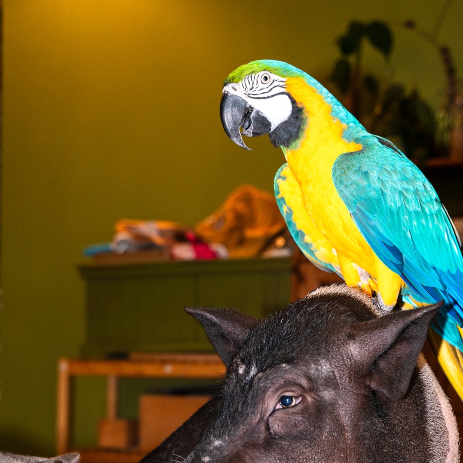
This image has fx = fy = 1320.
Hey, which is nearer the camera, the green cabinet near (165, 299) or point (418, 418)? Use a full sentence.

In the depth comparison of the green cabinet near (165, 299) and point (418, 418), the closer one is point (418, 418).

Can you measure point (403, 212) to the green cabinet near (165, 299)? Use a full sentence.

Between point (403, 212) and the green cabinet near (165, 299), the distance is 2.04 meters.

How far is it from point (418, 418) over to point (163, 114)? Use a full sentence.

Between point (418, 418) and point (163, 114), the distance is 2.79 meters.

